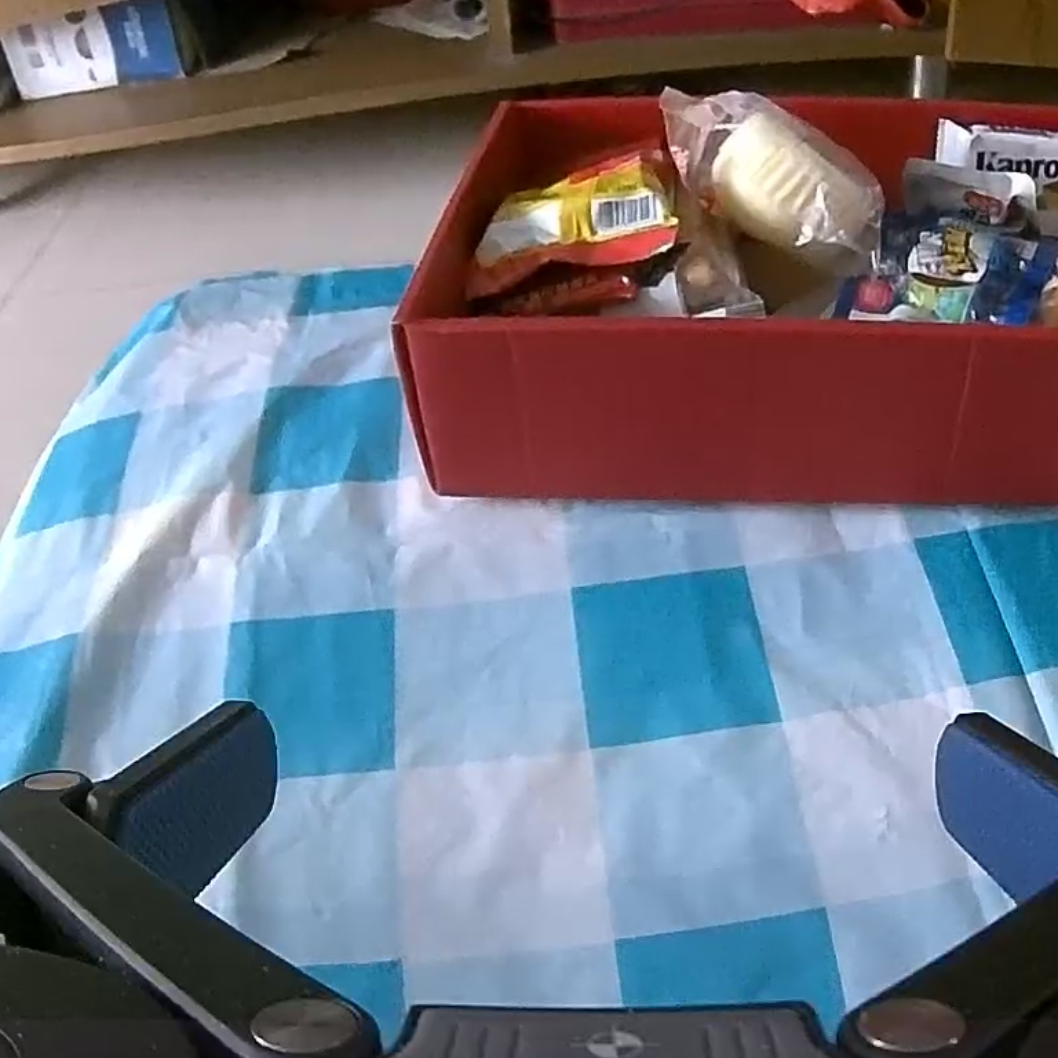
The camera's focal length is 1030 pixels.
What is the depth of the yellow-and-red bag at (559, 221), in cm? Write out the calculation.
True span ≈ 6.8 cm
Endpoints: (480, 240), (669, 197)
Span in pixels = sqrt((669 - 480)^2 + (240 - 197)^2) = 194 px
Distance from the camera = focal length * true span / span in pixels = 1030 * 6.8 / 194 = 36.1 cm
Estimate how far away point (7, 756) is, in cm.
27.2
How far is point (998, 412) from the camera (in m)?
0.29
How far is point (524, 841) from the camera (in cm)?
25.8
